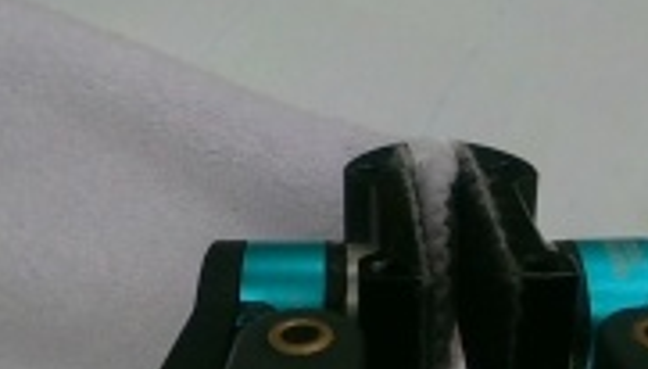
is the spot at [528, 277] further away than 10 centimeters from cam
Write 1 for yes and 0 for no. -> 0
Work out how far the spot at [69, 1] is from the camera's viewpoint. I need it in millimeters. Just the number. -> 254
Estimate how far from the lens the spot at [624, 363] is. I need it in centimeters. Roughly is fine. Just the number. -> 7
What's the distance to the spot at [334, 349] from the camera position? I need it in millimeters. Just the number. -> 67
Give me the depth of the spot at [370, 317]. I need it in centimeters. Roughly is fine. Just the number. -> 8
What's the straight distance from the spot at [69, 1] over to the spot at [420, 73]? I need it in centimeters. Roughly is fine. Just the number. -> 12
